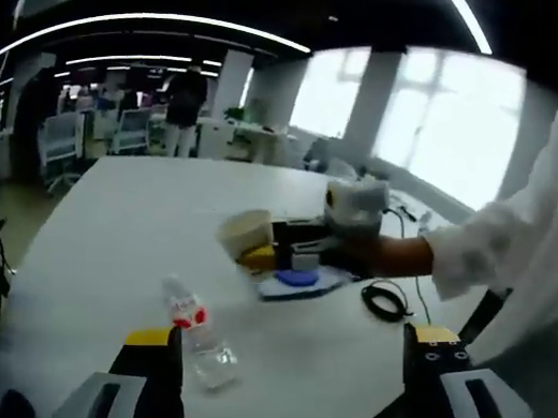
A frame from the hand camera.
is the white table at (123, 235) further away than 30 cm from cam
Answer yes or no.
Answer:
Yes.
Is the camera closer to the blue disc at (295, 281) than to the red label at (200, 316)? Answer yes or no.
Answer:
No.
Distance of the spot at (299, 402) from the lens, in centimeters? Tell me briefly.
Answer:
It's about 21.1 cm away.
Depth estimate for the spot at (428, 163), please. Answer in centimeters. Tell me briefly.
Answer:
218.2 cm, roughly.
